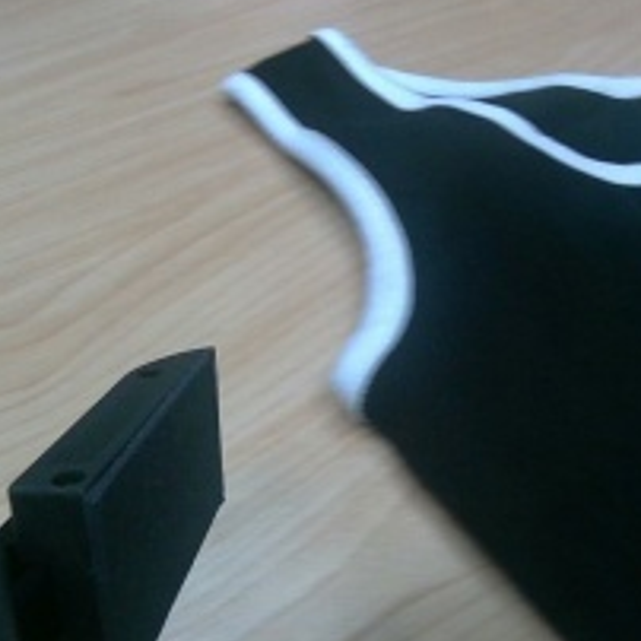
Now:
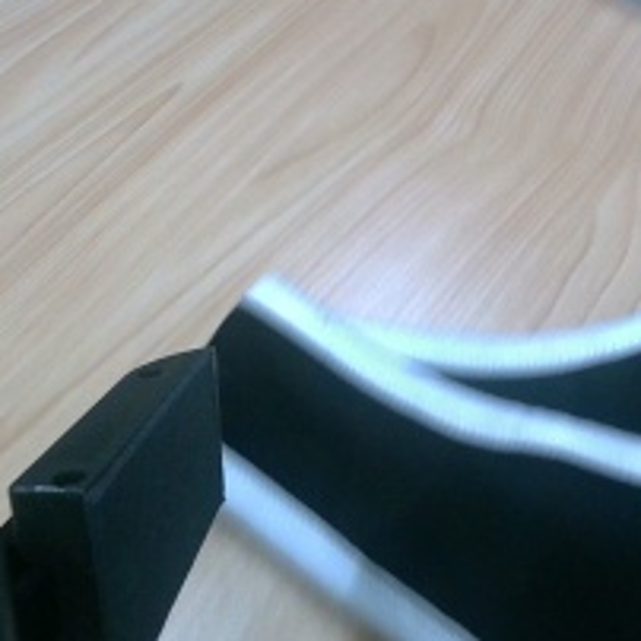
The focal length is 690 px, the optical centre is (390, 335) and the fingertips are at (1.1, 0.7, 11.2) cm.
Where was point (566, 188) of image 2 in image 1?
[556, 37]
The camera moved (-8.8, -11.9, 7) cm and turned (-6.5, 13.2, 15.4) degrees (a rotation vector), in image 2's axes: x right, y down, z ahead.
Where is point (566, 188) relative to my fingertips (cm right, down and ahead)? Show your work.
Match in image 1: (556, 37)
Lens distortion: small
Without the rotation = (556, 37) rotated by (6.5, -13.2, -15.4) degrees = (302, -69)
Disparity in x = 302 - 566 = -264 px
Pixels from centre = 302 - 390 = -88 px
Depth = (focal length * move right - pixels from centre * move ahead) / disparity = (690 * (-8.8) - (-88) * 7) / (-264) = (-6072 - (-616)) / (-264) = -5456 / (-264) = 20.7 cm
Right of the camera = (x - centre x) * depth / focal length = (566 - 390) * 20.7 / 690 = 5.3 cm
Down from the camera = (y - centre y) * depth / focal length = (188 - 335) * 20.7 / 690 = -4.4 cm
Offset = (right, down, depth) - fingertips = (5.3, -4.4, 20.7) - (1.1, 0.7, 11.2) = (4.2, -5.1, 9.5) cm
Would closing now pinch that exact spot? no
